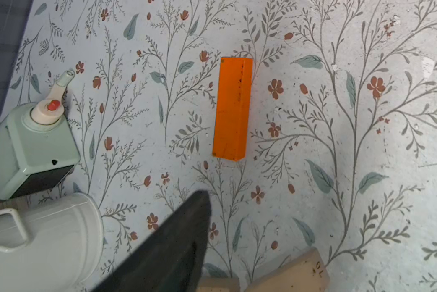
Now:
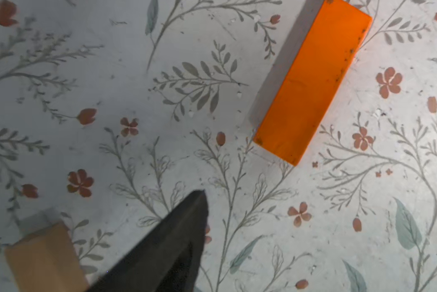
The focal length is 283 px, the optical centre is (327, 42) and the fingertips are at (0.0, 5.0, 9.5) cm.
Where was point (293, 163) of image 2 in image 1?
[239, 161]
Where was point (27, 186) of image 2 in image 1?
[132, 233]
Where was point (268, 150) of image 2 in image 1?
[227, 159]
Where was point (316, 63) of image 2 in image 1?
[227, 96]
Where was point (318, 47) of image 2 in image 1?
[225, 87]
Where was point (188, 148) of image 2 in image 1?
[192, 178]
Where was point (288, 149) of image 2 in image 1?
[229, 152]
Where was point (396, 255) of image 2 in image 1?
[322, 200]
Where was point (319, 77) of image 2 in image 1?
[231, 103]
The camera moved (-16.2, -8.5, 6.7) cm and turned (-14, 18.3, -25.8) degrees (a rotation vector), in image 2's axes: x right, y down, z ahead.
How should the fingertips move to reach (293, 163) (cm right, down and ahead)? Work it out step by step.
Match in image 1: (239, 161)
Lens distortion: small
With the camera's turn undone = (239, 161) rotated by (14, -18.3, 25.8) degrees = (100, 25)
Parallax in x = 100 − 293 = -193 px
Pixels from centre = 100 − 327 = -227 px
Depth = (focal length × move right − pixels from centre × move ahead) ÷ parallax = (283 × (-16.2) − (-227) × 6.7) ÷ (-193) = (-4584.6 − (-1520.9)) ÷ (-193) = -3063.7 ÷ (-193) = 15.9 cm
Right of the camera ≈ -1.9 cm
Down from the camera ≈ 6.4 cm
From the fingertips = (right, down, depth) − fingertips = (-1.9, 6.4, 15.9) − (0.0, 5.0, 9.5) = (-1.9, 1.4, 6.4) cm
Would closing now pinch that exact spot? no
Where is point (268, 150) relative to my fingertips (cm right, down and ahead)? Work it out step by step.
Match in image 1: (227, 159)
Lens distortion: small
With the camera's turn undone = (227, 159) rotated by (14, -18.3, 25.8) degrees = (85, 17)
Parallax in x = 85 − 268 = -183 px
Pixels from centre = 85 − 327 = -242 px
Depth = (focal length × move right − pixels from centre × move ahead) ÷ parallax = (283 × (-16.2) − (-242) × 6.7) ÷ (-183) = (-4584.6 − (-1621.4)) ÷ (-183) = -2963.2 ÷ (-183) = 16.2 cm
Right of the camera ≈ -3.3 cm
Down from the camera ≈ 5.8 cm
From the fingertips = (right, down, depth) − fingertips = (-3.3, 5.8, 16.2) − (0.0, 5.0, 9.5) = (-3.3, 0.8, 6.7) cm
Would closing now pinch that exact spot? no
